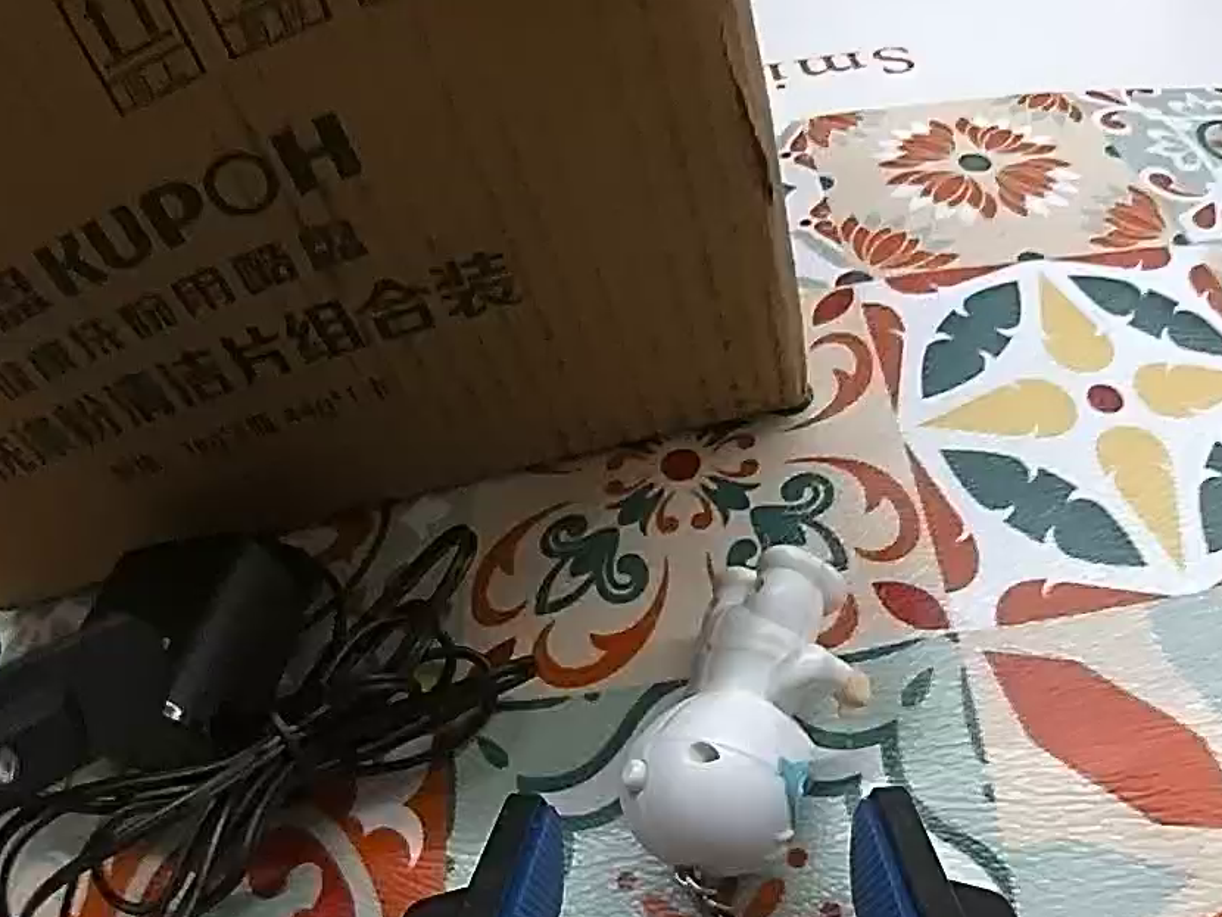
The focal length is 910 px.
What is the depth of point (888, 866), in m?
0.10
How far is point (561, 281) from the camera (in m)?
0.15
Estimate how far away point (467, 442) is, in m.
0.18
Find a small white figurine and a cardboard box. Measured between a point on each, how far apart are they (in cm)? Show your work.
Small white figurine: pixel (719, 769), depth ≈ 12.0 cm
Cardboard box: pixel (326, 150), depth ≈ 11.9 cm
Offset in the image plane ≈ 10.9 cm
Depth offset = 12.0 - 11.9 = 0.1 cm
Total distance = √(offset in the image plane² + depth offset²) = √(10.9² + 0.1²) = 10.9 cm
